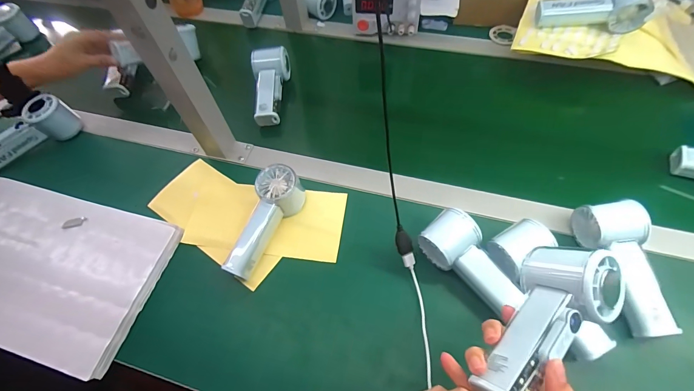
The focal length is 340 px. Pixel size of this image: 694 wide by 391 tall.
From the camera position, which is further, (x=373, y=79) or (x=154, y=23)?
(x=373, y=79)

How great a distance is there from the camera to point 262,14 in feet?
2.473

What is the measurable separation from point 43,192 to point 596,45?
88.3cm

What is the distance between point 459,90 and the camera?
86.0 centimetres

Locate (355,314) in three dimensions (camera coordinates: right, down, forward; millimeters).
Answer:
(10, 142, 405)

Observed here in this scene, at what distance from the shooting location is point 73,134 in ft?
1.992

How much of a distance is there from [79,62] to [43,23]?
2.502 ft

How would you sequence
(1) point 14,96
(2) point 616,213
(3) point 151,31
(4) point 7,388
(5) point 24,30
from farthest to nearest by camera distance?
1. (5) point 24,30
2. (1) point 14,96
3. (4) point 7,388
4. (2) point 616,213
5. (3) point 151,31

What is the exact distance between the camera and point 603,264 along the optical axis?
0.270 m

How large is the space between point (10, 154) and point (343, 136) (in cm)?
70.9

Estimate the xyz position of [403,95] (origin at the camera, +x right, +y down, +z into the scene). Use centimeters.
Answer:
(14.5, -26.0, 88.4)

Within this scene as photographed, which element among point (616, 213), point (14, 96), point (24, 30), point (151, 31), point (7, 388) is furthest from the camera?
point (24, 30)

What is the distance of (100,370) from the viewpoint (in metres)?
0.391

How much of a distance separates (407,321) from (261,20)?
0.681 meters

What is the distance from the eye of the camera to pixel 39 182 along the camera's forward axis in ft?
2.026

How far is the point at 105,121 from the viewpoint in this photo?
0.665 m

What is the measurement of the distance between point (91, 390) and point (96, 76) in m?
0.563

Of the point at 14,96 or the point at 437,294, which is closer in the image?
the point at 437,294

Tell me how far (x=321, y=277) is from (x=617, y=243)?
0.352m

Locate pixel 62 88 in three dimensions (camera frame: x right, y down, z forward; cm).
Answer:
(-47.4, -17.7, 56.8)

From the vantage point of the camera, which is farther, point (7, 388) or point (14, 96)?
point (14, 96)

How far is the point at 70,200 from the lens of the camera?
0.503 metres

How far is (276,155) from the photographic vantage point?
0.580 meters
